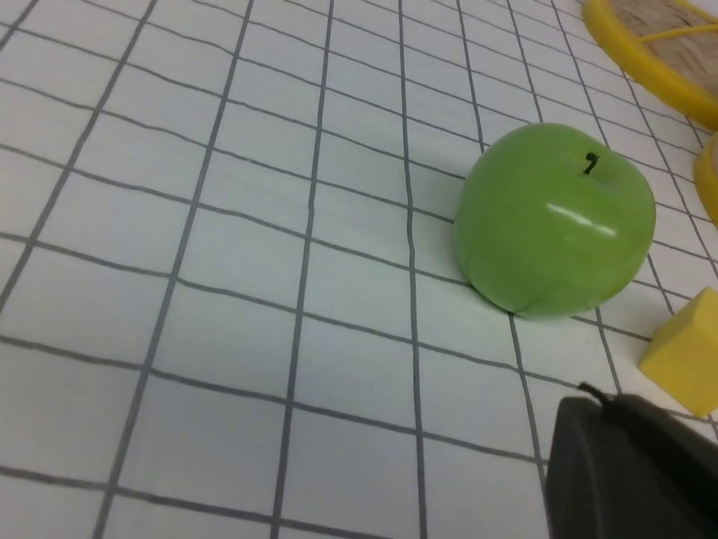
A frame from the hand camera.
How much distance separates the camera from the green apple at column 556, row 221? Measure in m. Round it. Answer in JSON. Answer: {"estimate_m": 0.25}
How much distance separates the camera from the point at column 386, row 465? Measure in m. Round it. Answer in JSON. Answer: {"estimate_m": 0.22}
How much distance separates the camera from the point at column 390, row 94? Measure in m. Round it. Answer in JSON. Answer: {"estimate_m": 0.38}
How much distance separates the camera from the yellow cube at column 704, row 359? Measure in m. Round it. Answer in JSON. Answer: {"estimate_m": 0.29}
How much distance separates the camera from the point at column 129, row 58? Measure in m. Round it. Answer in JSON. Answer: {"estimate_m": 0.31}
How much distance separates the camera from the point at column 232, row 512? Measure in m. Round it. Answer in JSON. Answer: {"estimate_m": 0.19}
